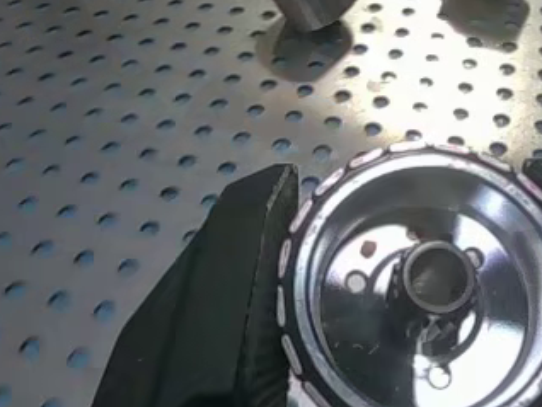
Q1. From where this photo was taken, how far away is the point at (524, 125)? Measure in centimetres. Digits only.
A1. 23.1

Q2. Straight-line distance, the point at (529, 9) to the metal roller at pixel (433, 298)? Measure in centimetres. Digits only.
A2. 23.4

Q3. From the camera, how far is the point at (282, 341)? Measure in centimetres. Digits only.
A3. 8.3

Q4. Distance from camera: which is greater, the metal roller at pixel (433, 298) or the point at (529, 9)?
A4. point at (529, 9)

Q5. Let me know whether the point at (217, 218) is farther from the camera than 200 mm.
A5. no

